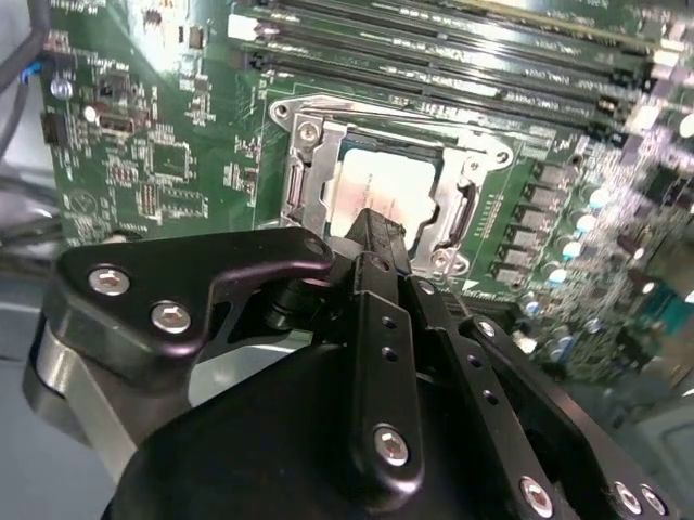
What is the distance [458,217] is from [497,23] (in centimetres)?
7.7

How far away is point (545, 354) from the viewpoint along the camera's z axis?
0.796ft

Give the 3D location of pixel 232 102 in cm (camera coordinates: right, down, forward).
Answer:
(-4.6, -6.3, 17.4)

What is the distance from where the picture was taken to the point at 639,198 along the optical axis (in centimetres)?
19.3

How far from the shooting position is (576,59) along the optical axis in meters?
0.162

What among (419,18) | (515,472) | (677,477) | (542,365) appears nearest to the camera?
(515,472)

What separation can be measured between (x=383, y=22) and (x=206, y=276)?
12.2cm

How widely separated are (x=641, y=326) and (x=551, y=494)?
204mm

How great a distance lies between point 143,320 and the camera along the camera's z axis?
0.068 meters

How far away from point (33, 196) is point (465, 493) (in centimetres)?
23.8

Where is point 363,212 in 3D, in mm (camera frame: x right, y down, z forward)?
(7, -17, 166)

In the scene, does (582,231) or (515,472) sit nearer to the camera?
(515,472)

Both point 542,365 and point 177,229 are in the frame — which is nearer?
point 177,229

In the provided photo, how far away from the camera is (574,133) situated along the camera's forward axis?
0.179 meters

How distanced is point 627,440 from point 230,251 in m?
0.212

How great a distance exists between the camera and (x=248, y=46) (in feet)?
0.497

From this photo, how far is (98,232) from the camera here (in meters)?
0.206

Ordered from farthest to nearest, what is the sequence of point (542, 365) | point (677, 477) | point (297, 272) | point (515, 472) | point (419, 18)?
1. point (542, 365)
2. point (677, 477)
3. point (419, 18)
4. point (297, 272)
5. point (515, 472)

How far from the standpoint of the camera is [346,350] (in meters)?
0.088

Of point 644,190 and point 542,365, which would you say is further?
point 542,365

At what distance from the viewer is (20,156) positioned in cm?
20.1

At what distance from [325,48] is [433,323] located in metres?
0.113

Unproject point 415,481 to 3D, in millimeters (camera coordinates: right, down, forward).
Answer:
(10, 32, 61)
